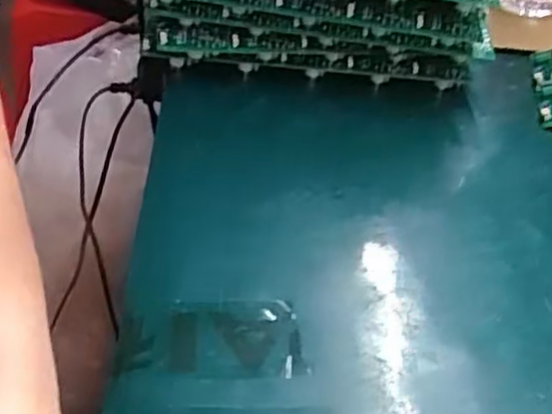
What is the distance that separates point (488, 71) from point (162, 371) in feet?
1.12

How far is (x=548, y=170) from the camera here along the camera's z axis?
42.6cm

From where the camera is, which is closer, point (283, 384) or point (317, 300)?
point (283, 384)

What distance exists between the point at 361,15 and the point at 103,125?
35.8cm

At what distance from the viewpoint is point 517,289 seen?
34.5 centimetres

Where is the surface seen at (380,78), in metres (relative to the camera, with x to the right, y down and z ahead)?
(0.073, -0.090, 0.493)

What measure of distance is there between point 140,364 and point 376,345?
4.03 inches

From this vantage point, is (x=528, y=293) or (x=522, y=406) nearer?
(x=522, y=406)

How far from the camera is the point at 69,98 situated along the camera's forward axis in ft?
2.38

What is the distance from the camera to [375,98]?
496 millimetres

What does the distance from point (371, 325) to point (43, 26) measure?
3.671 ft

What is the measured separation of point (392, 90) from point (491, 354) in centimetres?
23.7

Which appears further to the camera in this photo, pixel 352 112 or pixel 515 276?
pixel 352 112

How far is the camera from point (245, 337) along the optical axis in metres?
0.31

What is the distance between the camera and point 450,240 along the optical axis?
37.4 centimetres

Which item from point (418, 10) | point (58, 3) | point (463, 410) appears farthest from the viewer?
point (58, 3)

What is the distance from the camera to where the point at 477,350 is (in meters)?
0.32

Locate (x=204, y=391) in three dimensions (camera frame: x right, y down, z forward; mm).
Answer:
(-29, 75, 291)

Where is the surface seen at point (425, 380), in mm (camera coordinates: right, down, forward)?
(64, 74, 301)

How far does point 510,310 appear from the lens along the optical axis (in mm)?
334

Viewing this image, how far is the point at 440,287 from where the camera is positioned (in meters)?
0.34

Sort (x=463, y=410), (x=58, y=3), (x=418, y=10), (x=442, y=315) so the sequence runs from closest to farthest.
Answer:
(x=463, y=410) < (x=442, y=315) < (x=418, y=10) < (x=58, y=3)

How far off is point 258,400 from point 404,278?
0.327 ft
